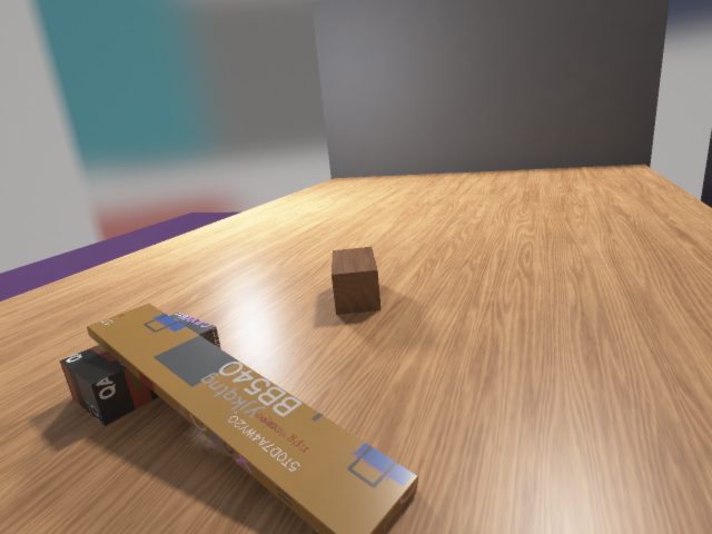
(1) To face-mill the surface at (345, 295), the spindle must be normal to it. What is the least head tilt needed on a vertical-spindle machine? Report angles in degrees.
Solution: 90
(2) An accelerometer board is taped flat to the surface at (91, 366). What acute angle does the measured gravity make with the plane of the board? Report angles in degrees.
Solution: 90
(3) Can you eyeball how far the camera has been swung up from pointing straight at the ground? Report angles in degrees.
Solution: 72
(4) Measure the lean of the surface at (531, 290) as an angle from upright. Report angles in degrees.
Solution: 90
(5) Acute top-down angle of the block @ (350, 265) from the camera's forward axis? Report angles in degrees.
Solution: 0
